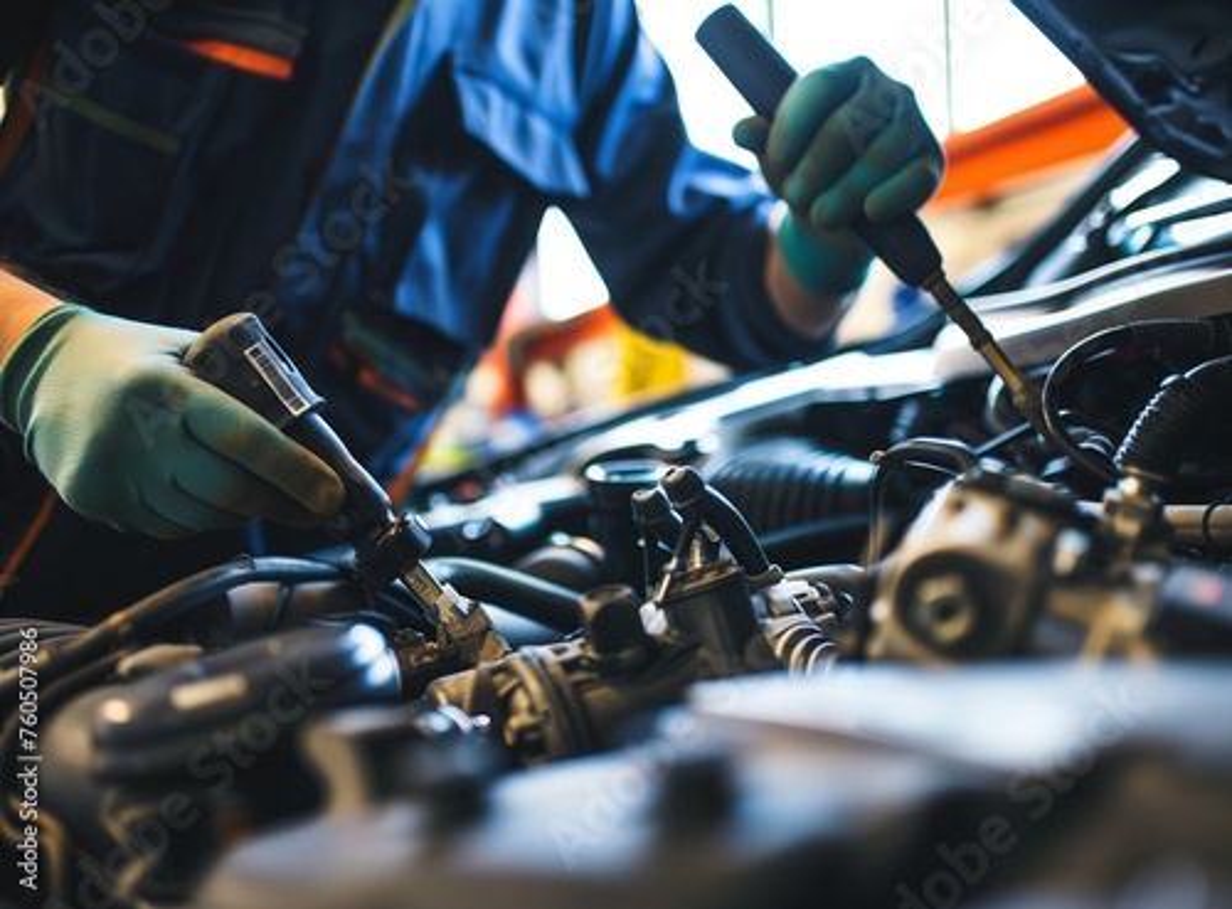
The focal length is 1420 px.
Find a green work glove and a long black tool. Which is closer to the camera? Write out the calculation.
Green work glove: at (843, 166), depth ≈ 94.8 cm
Long black tool: at (365, 498), depth ≈ 72.0 cm
Comparison: 72.0 < 94.8
Answer: long black tool
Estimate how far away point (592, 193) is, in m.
1.370
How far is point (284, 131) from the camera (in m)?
1.129
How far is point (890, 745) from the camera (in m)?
0.468
